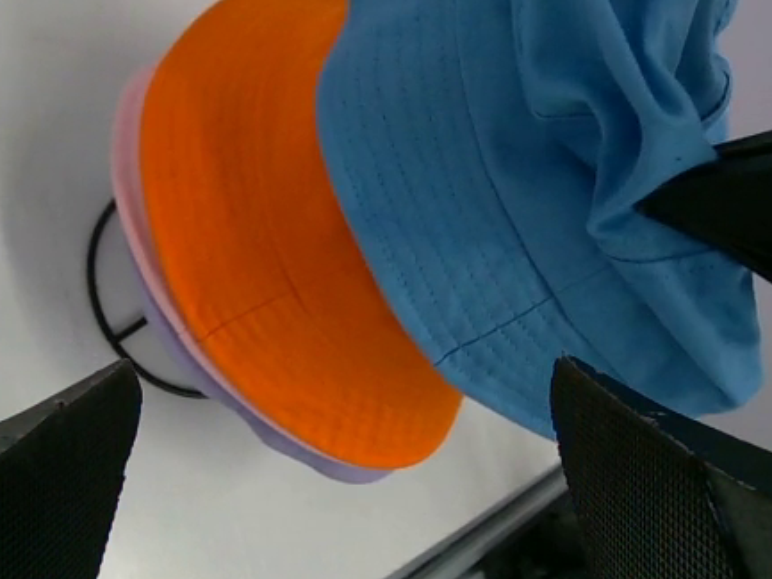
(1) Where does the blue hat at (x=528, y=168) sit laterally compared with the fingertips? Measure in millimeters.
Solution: Right: 57 millimeters.
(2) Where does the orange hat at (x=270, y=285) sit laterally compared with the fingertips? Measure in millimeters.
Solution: Left: 25 millimeters.
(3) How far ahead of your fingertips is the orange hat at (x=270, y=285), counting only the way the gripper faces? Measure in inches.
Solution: About 3.5 inches.
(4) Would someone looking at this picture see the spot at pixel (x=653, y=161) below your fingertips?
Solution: No.
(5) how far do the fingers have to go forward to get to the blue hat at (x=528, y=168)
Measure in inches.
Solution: About 2.9 inches.
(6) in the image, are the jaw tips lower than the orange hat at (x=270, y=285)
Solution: Yes.
